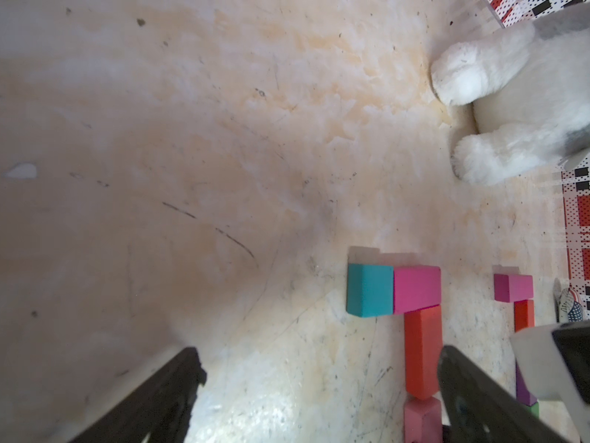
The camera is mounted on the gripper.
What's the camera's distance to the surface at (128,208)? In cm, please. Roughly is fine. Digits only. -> 10
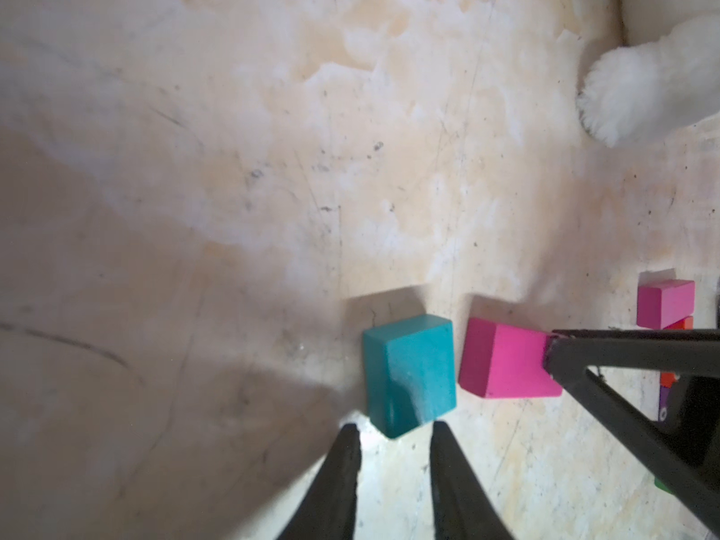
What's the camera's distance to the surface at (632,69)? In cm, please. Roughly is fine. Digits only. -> 14
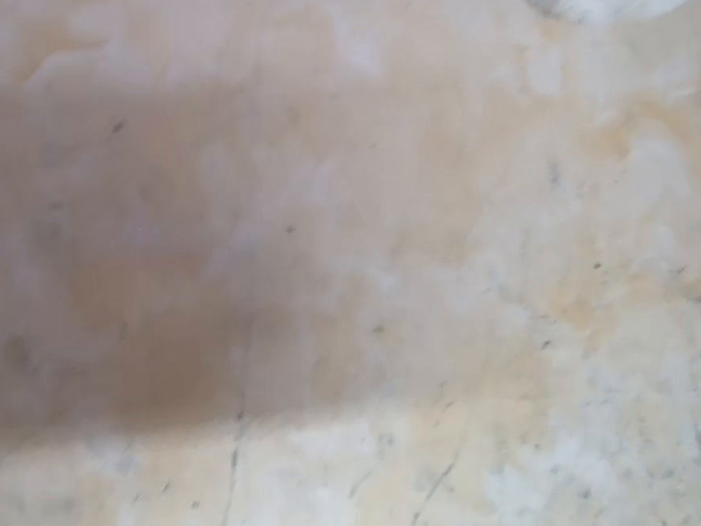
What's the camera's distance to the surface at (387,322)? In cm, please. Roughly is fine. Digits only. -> 17
